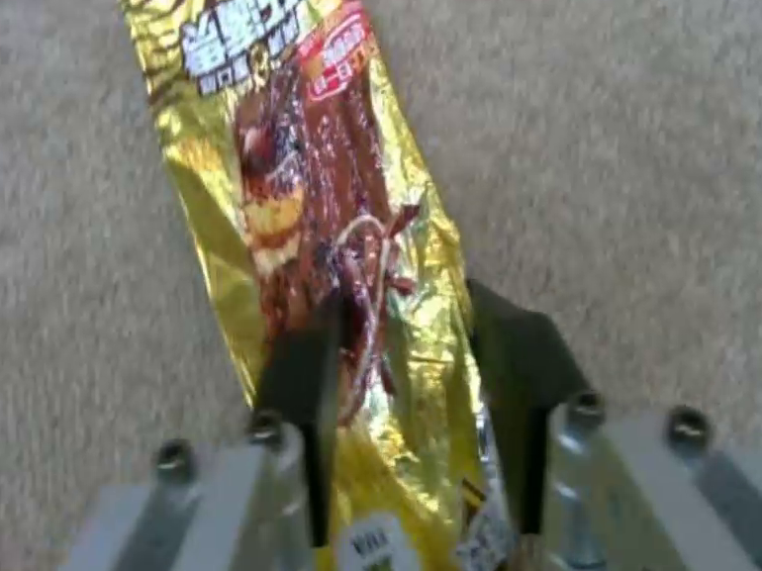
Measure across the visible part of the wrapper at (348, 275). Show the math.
Real span ≈ 6.2 cm
Opposite edges: (219, 316), (458, 241)
Span in pixels = sqrt((458 - 219)^2 + (316 - 241)^2) = 250 px
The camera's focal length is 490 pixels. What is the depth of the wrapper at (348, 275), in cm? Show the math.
Depth = focal length * real span / span in pixels = 490 * 6.2 / 250 = 12.2 cm
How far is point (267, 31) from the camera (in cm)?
13.8
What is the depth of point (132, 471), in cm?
12.9
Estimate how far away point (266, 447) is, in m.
0.081
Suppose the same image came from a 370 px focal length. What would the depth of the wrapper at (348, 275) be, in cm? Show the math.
Depth = focal length * real span / span in pixels = 370 * 6.2 / 250 = 9.2 cm
